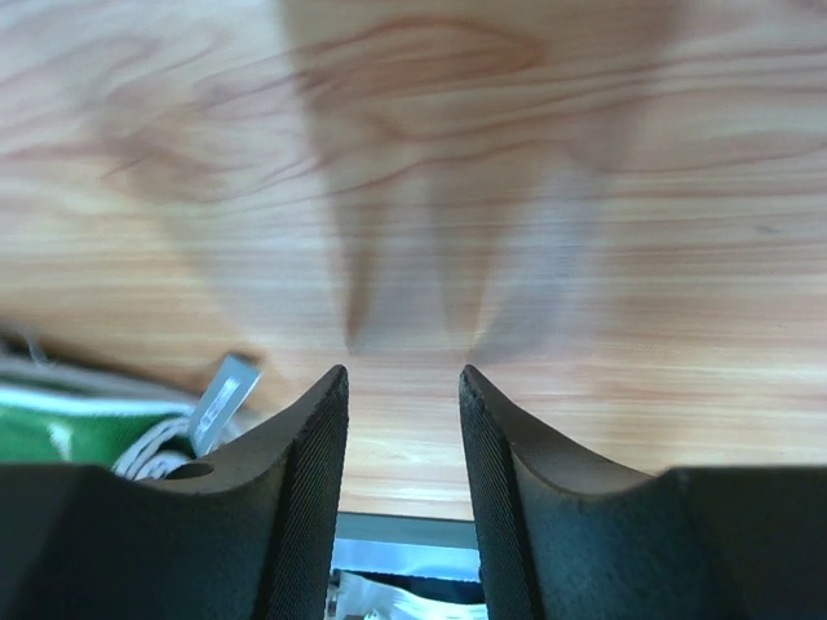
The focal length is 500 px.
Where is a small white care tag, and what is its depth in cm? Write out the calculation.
Position in the image: (234, 381)
Edge pixels: (202, 398), (231, 415)
Span in the image = √((231 − 202)² + (415 − 398)²) = 34 px
Actual span ≈ 1.2 cm
Depth = focal length × actual span / span in the image = 500 × 1.2 / 34 = 17.6 cm
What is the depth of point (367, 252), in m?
0.108
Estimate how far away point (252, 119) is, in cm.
8.1
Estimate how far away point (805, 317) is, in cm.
11.4
